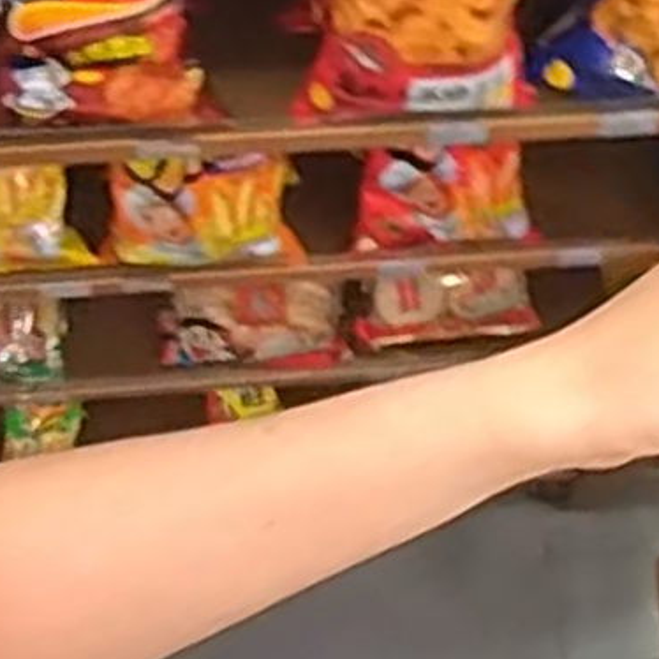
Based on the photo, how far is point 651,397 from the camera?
406mm

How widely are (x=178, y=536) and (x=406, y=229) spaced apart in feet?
2.206

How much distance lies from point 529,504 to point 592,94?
871mm

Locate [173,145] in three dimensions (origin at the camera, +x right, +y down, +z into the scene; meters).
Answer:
(-0.111, -0.131, 0.933)

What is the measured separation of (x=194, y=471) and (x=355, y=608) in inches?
53.66

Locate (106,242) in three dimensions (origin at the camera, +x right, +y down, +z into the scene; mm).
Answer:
(-185, -73, 1100)

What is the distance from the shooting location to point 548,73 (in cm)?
92.8

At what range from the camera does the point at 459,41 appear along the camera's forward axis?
830 millimetres

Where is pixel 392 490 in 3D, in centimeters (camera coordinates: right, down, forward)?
(2.0, 5.2, 43.8)

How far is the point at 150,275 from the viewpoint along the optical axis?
1.129 metres

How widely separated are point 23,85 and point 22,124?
0.133 feet

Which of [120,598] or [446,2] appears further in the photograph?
[446,2]

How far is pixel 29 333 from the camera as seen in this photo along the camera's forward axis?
1.323 meters

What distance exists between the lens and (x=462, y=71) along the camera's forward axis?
2.820 ft

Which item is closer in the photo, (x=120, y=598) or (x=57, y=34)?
(x=120, y=598)

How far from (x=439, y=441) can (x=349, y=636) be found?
1.397 meters

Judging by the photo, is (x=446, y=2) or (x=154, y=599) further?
(x=446, y=2)

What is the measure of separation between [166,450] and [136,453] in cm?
1.1

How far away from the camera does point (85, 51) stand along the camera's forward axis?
2.800ft

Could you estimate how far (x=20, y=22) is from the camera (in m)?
0.845

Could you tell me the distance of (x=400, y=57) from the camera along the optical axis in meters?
0.836
